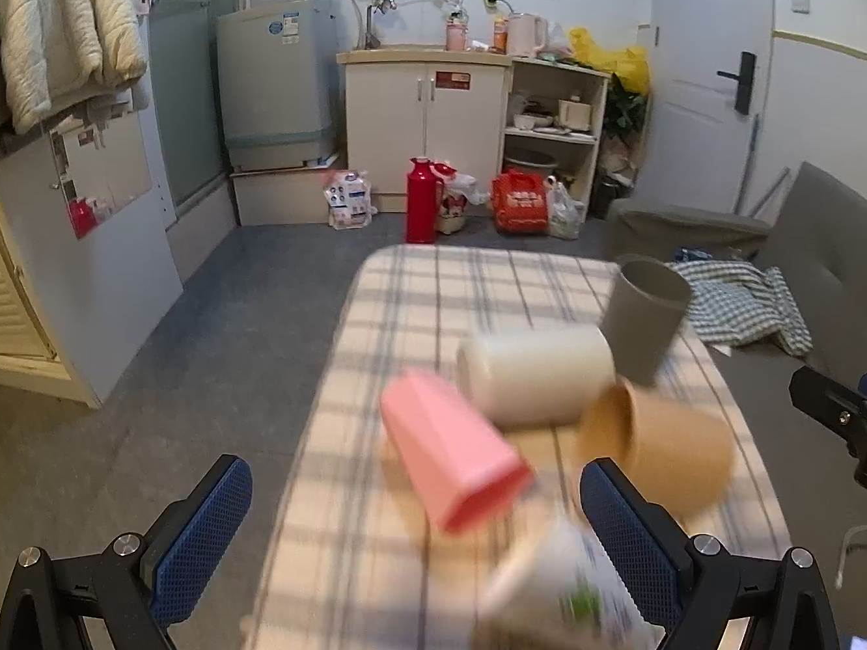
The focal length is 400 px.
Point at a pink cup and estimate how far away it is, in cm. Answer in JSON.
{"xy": [467, 477], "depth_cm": 19.4}
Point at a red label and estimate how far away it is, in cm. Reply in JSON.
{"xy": [446, 81], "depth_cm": 144.5}
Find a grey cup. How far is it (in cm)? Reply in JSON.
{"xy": [651, 298], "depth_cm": 25.4}
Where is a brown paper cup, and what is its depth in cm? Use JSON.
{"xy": [674, 451], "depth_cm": 18.4}
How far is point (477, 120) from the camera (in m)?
1.551
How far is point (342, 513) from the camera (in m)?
0.237
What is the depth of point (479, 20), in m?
1.518
